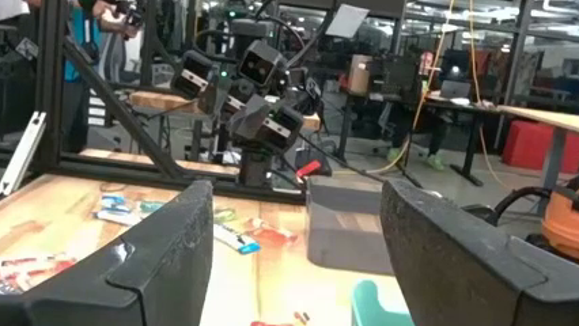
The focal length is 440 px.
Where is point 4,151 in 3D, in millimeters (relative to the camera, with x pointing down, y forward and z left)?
(-20, 751, 499)

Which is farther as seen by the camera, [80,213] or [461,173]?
[461,173]

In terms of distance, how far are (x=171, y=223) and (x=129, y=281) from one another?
0.020m

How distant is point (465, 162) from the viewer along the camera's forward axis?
4.508 metres

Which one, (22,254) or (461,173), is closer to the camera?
(22,254)

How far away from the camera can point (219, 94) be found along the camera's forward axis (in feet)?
1.882

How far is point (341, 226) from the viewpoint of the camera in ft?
1.856

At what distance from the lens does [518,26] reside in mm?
4724

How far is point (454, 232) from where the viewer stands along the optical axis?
8.1 centimetres

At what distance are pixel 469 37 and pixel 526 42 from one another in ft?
2.393

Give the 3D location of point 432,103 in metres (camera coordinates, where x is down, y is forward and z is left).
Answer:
(-0.565, 4.237, -1.353)

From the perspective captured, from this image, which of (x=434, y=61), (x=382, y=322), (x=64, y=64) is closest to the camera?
(x=382, y=322)

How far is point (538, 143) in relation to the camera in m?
4.910

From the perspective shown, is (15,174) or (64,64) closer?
(15,174)

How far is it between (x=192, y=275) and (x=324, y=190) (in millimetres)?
643

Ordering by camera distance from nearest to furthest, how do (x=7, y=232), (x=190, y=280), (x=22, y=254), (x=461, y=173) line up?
1. (x=190, y=280)
2. (x=22, y=254)
3. (x=7, y=232)
4. (x=461, y=173)

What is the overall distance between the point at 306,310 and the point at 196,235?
0.420 meters

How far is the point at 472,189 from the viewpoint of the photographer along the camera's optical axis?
13.114 ft

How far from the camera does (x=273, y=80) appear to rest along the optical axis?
0.623 metres

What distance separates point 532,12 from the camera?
475.8 centimetres

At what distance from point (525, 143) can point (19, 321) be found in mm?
5524

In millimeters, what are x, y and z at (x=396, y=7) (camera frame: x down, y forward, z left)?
(-1608, 4520, -1099)

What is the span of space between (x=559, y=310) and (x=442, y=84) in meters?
4.673
